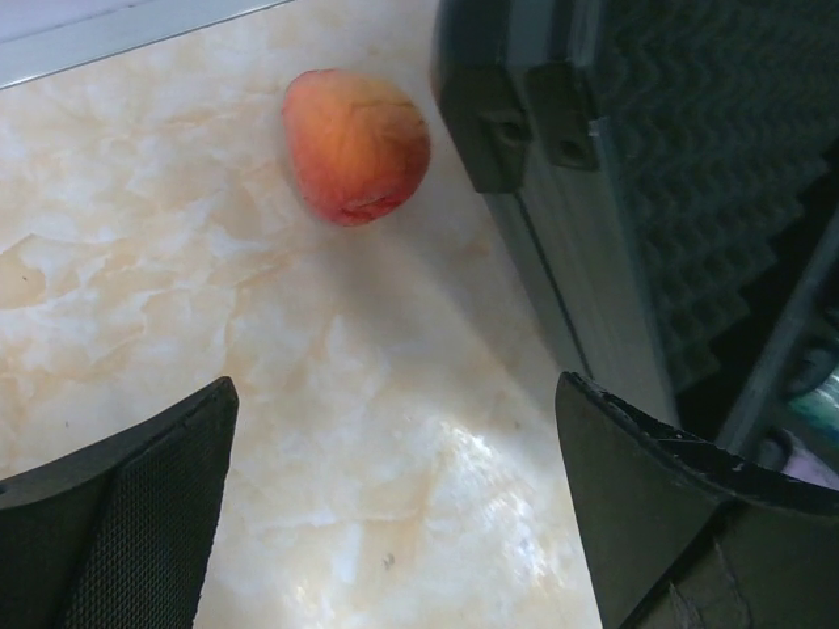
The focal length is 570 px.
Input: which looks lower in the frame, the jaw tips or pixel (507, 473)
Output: Pixel (507, 473).
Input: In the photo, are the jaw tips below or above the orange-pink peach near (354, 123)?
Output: Below.
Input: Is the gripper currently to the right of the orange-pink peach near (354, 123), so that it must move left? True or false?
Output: True.
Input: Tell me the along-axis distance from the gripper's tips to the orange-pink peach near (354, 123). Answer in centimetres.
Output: 11.6cm.
